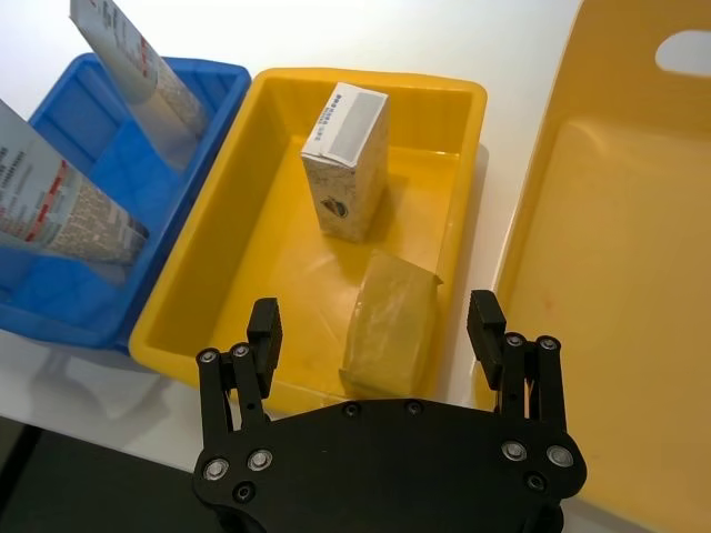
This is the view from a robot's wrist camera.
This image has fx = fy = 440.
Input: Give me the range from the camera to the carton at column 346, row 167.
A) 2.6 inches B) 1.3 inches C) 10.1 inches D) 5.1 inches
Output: C) 10.1 inches
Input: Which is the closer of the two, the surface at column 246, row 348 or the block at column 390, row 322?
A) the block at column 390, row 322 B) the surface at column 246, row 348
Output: B) the surface at column 246, row 348
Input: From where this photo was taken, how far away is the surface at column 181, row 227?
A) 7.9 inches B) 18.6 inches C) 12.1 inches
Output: C) 12.1 inches
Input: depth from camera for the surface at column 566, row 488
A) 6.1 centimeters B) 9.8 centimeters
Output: B) 9.8 centimeters
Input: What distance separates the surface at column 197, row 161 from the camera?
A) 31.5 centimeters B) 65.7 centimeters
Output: A) 31.5 centimeters
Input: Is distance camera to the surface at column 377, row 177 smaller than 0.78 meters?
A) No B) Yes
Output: B) Yes
